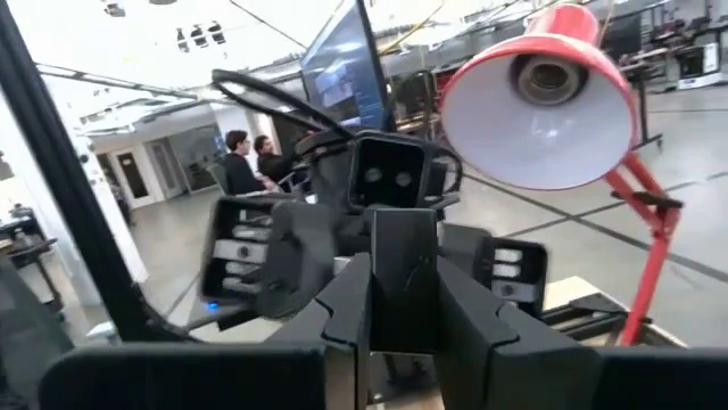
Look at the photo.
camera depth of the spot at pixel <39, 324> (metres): 1.48
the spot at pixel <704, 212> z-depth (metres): 2.61
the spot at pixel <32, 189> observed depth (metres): 3.47
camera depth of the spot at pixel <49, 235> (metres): 3.59
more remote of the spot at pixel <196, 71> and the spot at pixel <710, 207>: spot at pixel <196, 71>
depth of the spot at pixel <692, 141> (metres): 4.10
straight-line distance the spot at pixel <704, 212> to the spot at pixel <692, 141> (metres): 2.09
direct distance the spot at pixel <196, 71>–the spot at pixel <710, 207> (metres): 5.19
